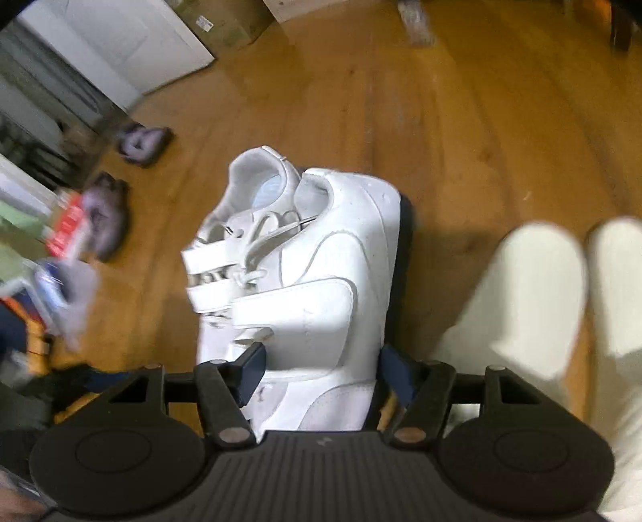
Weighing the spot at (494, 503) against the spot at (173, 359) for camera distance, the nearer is the spot at (494, 503).
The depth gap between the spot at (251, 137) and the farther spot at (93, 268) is 134mm.
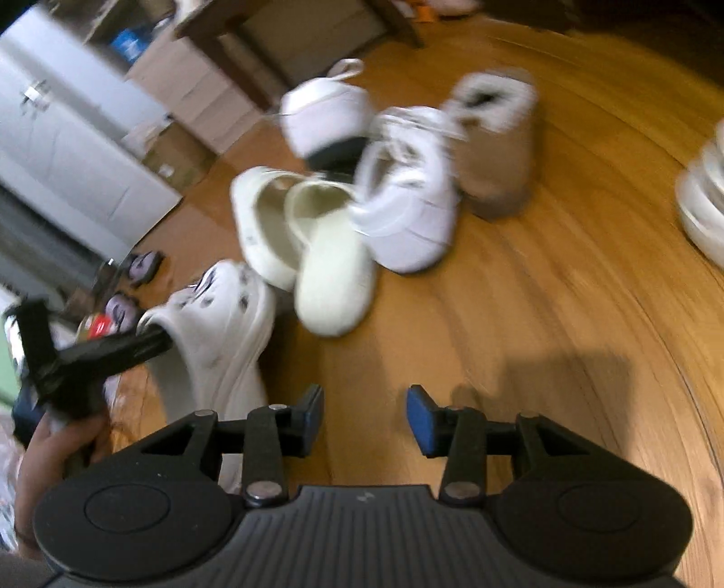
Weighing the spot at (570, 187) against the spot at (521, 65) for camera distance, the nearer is the spot at (570, 187).
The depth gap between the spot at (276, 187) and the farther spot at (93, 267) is 1745mm.
